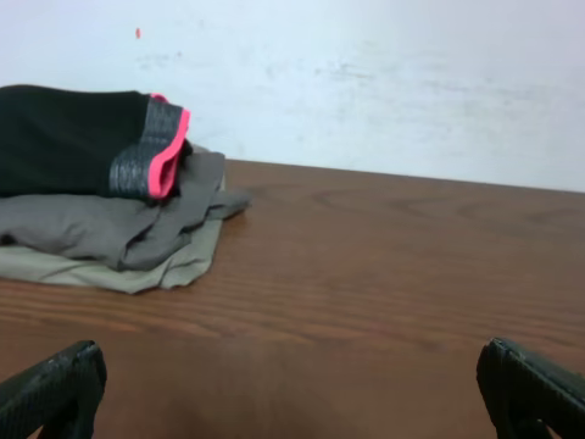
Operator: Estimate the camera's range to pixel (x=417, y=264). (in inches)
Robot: 16.8 in
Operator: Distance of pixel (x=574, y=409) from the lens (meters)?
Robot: 0.064 m
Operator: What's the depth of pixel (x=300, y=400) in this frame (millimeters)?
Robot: 273 mm
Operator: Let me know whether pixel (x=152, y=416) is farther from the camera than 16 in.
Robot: no
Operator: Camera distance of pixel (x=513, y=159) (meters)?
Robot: 0.614 m
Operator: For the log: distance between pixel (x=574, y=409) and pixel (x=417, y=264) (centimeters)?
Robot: 37.3 cm
